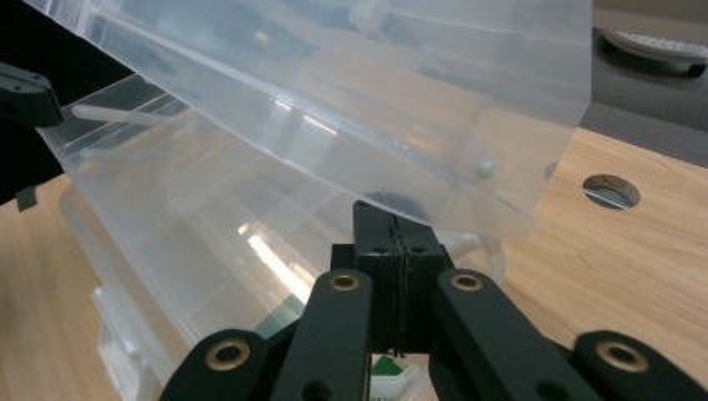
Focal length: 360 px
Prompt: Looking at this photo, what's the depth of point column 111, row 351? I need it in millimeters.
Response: ~246 millimetres

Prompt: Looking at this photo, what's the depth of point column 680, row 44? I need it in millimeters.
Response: ~1382 millimetres

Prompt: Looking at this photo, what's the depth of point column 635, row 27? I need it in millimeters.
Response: ~1086 millimetres

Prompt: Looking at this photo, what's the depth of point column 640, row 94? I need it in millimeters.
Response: ~1388 millimetres

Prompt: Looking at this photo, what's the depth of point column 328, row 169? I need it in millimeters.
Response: ~107 millimetres

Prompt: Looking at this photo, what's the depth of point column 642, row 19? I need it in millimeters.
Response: ~1064 millimetres

